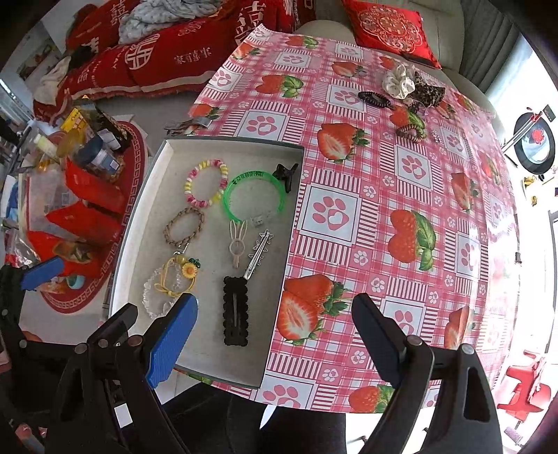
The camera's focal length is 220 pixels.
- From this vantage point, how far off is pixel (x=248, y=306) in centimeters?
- About 23.4cm
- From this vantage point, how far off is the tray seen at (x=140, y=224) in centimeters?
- About 25.6cm
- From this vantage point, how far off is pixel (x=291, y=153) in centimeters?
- About 26.4cm
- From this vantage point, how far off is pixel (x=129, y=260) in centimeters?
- About 24.3cm
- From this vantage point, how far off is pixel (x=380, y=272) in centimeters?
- About 24.3cm
